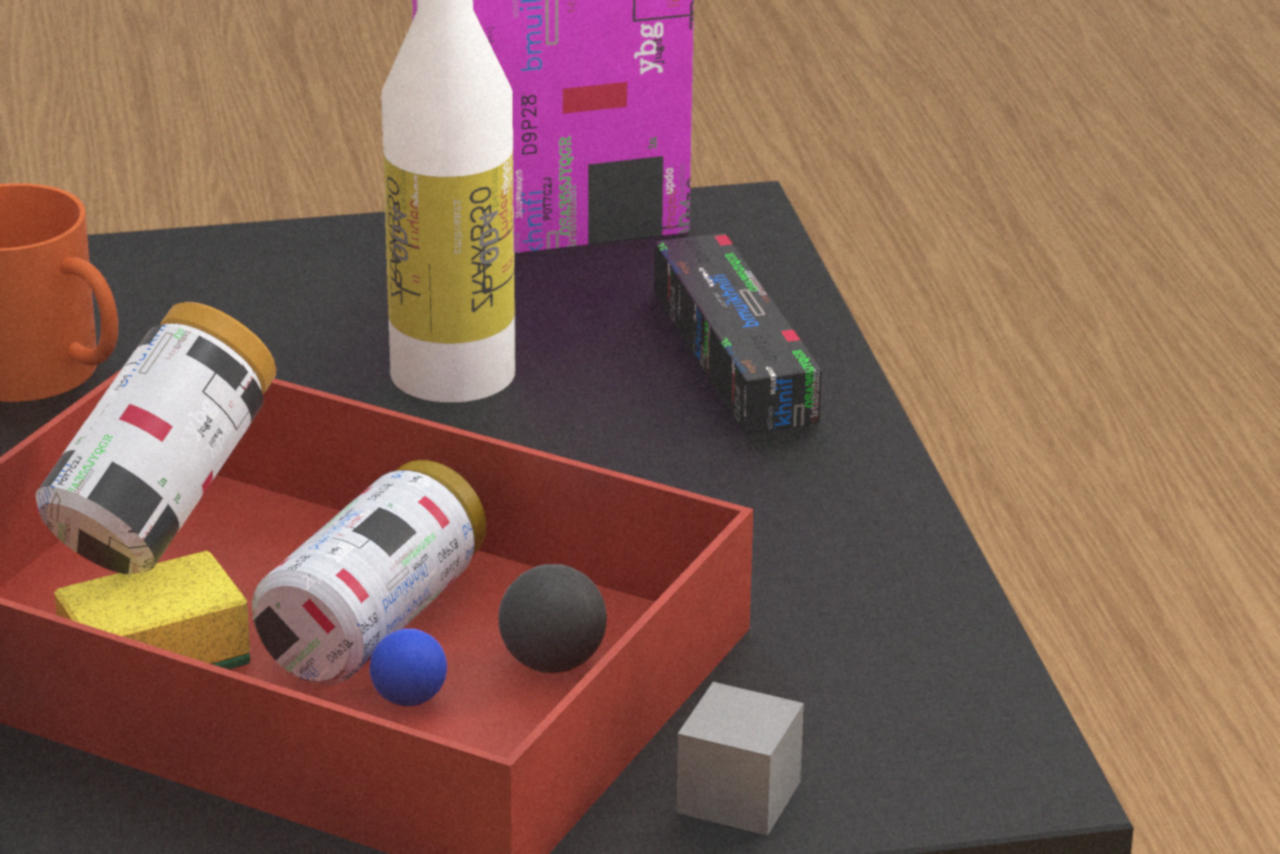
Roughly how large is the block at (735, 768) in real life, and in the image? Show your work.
Real span ≈ 6.6 cm
Opposite edges: (723, 823), (754, 692)
Span in pixels = √((754 − 723)² + (823 − 692)²) = 135 px
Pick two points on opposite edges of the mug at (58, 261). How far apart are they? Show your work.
Real span ≈ 12.5 cm
Opposite edges: (58, 393), (59, 189)
Span in pixels = √((59 − 58)² + (393 − 189)²) = 204 px
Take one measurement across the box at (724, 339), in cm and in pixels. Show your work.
Real span ≈ 5.7 cm
Opposite edges: (697, 357), (776, 307)
Span in pixels = √((776 − 697)² + (357 − 307)²) = 93 px
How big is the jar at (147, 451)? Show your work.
Real span ≈ 14.7 cm
Opposite edges: (79, 553), (236, 320)
Span in pixels = √((236 − 79)² + (553 − 320)²) = 281 px
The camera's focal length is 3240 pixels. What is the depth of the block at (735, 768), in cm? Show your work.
Depth = focal length × real span ÷ span in pixels = 3240 × 6.6 ÷ 135 = 158.4 cm
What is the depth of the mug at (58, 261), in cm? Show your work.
Depth = focal length × real span ÷ span in pixels = 3240 × 12.5 ÷ 204 = 198.5 cm
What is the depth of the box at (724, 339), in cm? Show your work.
Depth = focal length × real span ÷ span in pixels = 3240 × 5.7 ÷ 93 = 198.6 cm
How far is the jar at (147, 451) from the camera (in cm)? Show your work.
Depth = focal length × real span ÷ span in pixels = 3240 × 14.7 ÷ 281 = 169.5 cm
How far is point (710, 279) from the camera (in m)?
2.011
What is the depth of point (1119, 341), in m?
3.733
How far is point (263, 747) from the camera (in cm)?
157.2
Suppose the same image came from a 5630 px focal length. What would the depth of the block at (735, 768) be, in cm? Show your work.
Depth = focal length × real span ÷ span in pixels = 5630 × 6.6 ÷ 135 = 275.2 cm
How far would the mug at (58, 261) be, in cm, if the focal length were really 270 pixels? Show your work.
Depth = focal length × real span ÷ span in pixels = 270 × 12.5 ÷ 204 = 16.5 cm
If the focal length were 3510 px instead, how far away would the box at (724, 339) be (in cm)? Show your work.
Depth = focal length × real span ÷ span in pixels = 3510 × 5.7 ÷ 93 = 215.1 cm
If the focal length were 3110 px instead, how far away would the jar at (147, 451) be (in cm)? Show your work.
Depth = focal length × real span ÷ span in pixels = 3110 × 14.7 ÷ 281 = 162.7 cm
